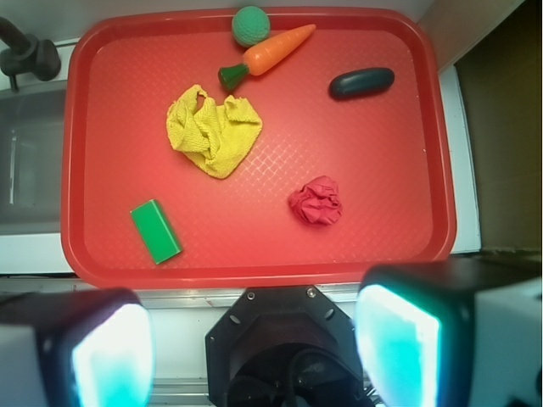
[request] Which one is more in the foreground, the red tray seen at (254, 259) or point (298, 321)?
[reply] Point (298, 321)
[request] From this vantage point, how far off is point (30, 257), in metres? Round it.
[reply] 0.29 m
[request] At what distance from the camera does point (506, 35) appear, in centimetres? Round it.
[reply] 25 cm
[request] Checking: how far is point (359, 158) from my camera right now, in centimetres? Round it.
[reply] 31 cm
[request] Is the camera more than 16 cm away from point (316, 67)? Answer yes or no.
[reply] Yes
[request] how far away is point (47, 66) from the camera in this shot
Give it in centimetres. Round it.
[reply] 30 cm
